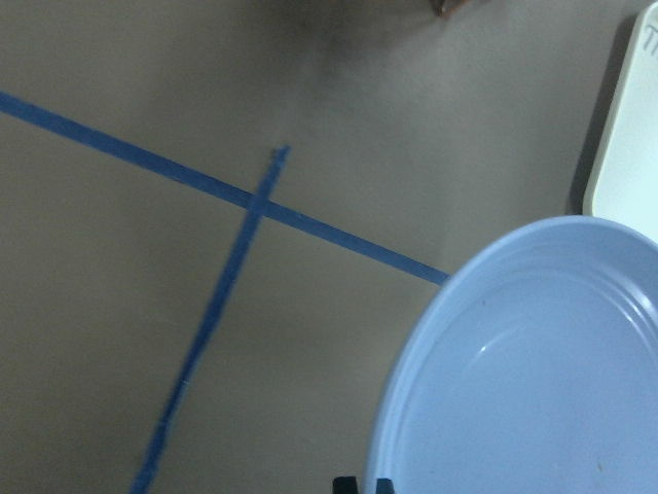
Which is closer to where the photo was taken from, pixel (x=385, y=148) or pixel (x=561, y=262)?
pixel (x=561, y=262)
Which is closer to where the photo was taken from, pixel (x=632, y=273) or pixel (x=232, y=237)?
pixel (x=632, y=273)
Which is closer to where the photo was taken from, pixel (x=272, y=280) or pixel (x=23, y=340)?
pixel (x=23, y=340)
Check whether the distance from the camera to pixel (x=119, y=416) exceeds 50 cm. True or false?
false
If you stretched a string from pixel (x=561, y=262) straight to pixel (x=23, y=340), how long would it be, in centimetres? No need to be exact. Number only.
26
